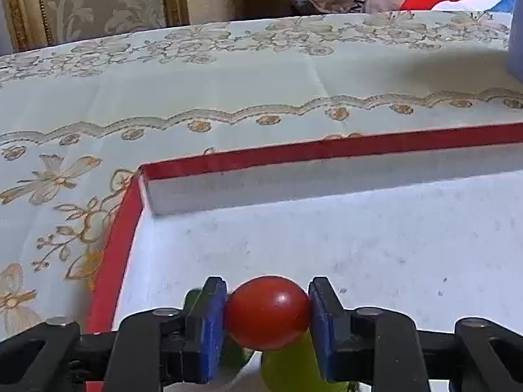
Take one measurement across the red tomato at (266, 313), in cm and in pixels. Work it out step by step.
True size ≈ 2.2 cm
Opposite edges: (266, 276), (266, 350)
Apparent size = 350 - 276 = 74 px
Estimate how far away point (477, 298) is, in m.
0.209
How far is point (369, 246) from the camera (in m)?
0.244
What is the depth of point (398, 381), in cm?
7.4
